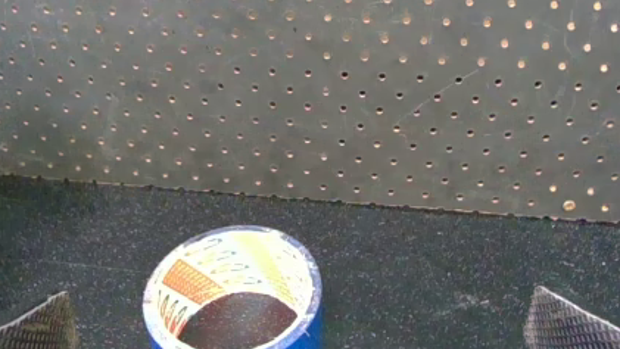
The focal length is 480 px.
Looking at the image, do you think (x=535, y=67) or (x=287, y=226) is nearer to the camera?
(x=535, y=67)

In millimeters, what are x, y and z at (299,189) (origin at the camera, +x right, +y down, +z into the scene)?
(-8, 11, 380)

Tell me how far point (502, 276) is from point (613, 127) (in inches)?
4.90

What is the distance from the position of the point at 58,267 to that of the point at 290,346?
19.2 centimetres

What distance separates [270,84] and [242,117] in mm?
34

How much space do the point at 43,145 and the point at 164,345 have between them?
0.257m

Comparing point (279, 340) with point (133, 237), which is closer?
point (279, 340)

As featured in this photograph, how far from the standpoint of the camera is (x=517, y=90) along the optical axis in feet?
1.045

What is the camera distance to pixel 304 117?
0.350m

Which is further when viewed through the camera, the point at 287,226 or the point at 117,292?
the point at 287,226

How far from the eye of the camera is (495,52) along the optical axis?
30.8 centimetres

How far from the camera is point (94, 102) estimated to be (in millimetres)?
369

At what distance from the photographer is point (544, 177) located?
0.346m

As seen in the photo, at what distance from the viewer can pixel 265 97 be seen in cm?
34.7

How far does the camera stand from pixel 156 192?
0.393 metres

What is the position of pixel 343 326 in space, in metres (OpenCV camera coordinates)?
(0.020, 0.088, 0.284)

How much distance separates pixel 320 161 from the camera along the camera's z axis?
14.41 inches
